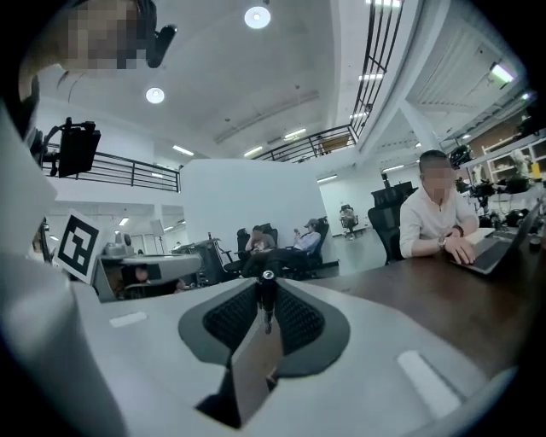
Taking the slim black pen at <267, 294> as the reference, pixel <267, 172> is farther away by 2.60 m.
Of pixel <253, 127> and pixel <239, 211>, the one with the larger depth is pixel <253, 127>.
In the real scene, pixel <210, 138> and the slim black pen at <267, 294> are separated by 7.68 m, point to point.
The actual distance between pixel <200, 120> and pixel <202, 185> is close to 3.63 m.
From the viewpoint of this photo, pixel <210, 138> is 5.77 m away.
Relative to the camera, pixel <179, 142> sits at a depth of 4.75 m.
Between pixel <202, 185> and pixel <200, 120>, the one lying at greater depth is pixel <200, 120>.
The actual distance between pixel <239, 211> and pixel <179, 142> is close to 5.15 m.
